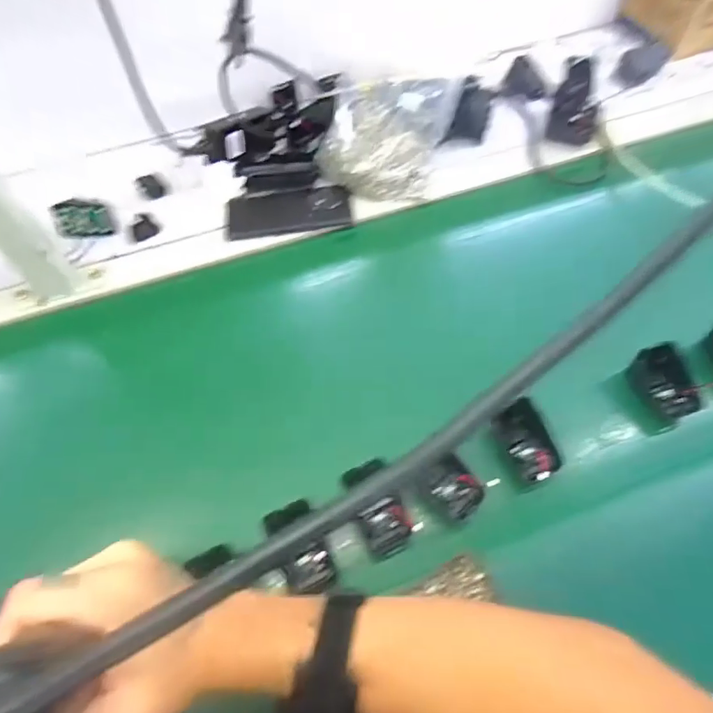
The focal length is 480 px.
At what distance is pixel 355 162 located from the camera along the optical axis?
582 millimetres

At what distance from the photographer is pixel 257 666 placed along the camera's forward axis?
0.811 ft

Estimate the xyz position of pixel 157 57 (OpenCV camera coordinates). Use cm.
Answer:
(-25.8, -38.7, 62.4)

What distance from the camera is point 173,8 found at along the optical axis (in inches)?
24.19

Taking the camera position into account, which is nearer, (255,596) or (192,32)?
(255,596)

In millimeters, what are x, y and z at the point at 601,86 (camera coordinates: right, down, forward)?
(363, -400, 715)

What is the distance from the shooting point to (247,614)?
0.265 m

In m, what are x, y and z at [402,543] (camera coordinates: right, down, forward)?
(0.040, 0.161, 0.415)

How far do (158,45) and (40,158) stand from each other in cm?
21.4

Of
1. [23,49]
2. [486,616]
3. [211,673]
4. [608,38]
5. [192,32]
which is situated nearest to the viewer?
[211,673]

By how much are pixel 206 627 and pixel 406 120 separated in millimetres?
587

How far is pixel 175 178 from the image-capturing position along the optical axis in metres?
0.644

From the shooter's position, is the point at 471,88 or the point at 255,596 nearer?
the point at 255,596

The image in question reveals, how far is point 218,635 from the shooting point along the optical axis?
0.253 metres

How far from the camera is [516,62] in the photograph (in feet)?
2.345

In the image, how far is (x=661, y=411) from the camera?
44.1 centimetres

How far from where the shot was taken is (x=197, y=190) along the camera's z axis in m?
0.638

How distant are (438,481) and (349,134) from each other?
41.4 centimetres

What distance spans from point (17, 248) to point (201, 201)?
219 mm

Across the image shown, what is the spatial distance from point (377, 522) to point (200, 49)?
64.6 centimetres

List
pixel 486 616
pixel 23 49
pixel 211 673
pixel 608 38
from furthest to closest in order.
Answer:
pixel 608 38, pixel 23 49, pixel 486 616, pixel 211 673

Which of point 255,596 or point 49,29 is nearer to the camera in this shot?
point 255,596

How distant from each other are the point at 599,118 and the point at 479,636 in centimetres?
67.7
